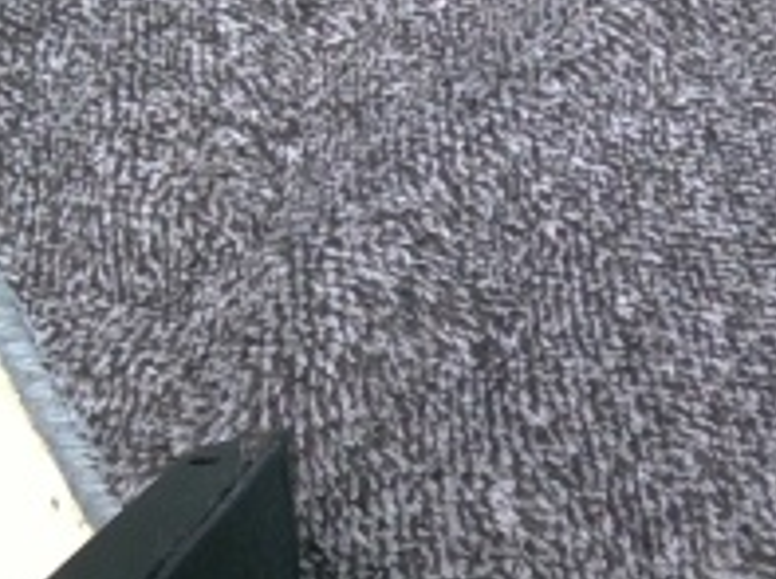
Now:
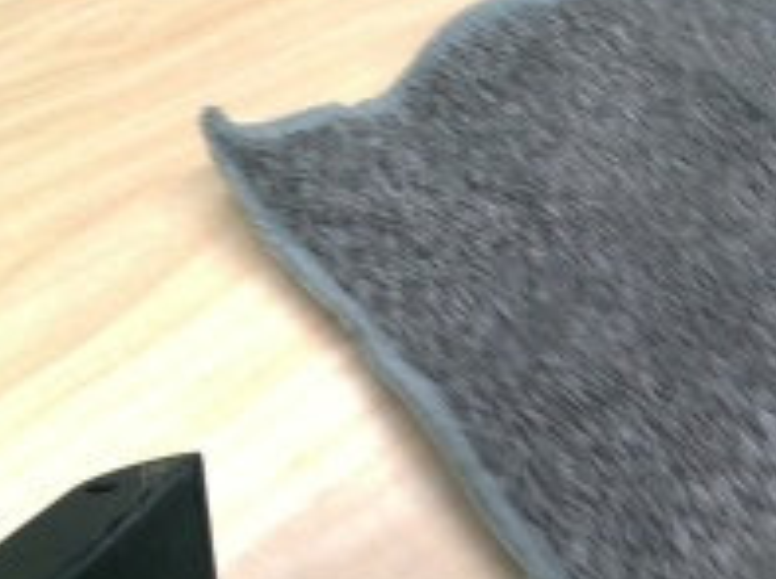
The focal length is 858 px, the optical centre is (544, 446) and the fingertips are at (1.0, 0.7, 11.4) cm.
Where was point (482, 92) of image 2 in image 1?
out of view
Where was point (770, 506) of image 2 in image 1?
[227, 119]
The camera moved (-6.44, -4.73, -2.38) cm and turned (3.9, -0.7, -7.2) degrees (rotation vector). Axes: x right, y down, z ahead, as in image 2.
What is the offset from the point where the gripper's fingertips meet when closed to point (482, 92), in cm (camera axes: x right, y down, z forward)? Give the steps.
Match in image 1: out of view, so can't triangulate
Estimated depth ~ 20.3 cm
Right of the camera = (x - centre x) * depth / focal length = (482 - 544) * 20.3 / 858 = -1.5 cm
Down from the camera = (y - centre y) * depth / focal length = (92 - 446) * 20.3 / 858 = -8.4 cm
From the fingertips = (right, down, depth) - fingertips = (-1.5, -8.4, 20.3) - (1.0, 0.7, 11.4) = (-2.5, -9.1, 8.9) cm
Between the fingers? no
